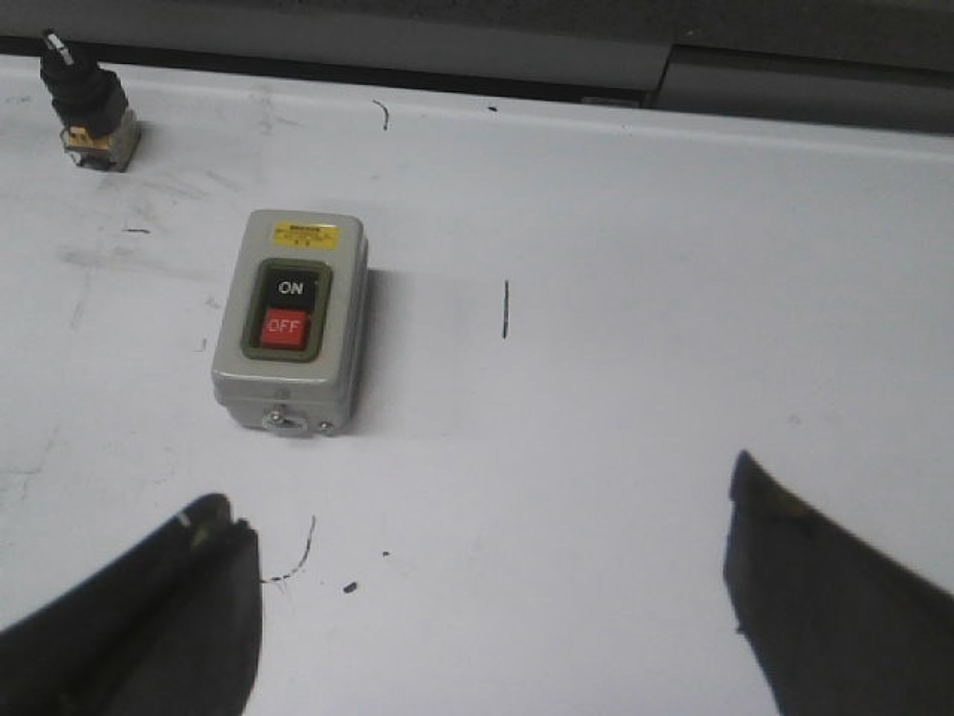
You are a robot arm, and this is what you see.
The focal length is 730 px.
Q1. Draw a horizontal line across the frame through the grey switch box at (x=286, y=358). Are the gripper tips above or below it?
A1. below

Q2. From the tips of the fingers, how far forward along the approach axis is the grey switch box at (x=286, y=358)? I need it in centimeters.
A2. 19.0 centimeters

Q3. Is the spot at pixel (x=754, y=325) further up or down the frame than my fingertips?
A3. up

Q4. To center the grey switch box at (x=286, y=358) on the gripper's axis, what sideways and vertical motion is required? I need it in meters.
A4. left: 0.083 meters, then down: 0.046 meters

